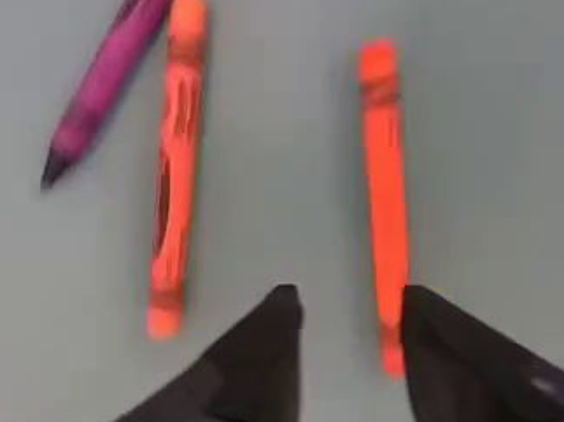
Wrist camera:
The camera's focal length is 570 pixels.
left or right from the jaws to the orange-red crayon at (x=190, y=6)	Left.
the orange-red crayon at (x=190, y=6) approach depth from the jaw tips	2.2 inches.
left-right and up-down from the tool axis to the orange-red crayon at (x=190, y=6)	Left by 1.5 inches, up by 2.2 inches.
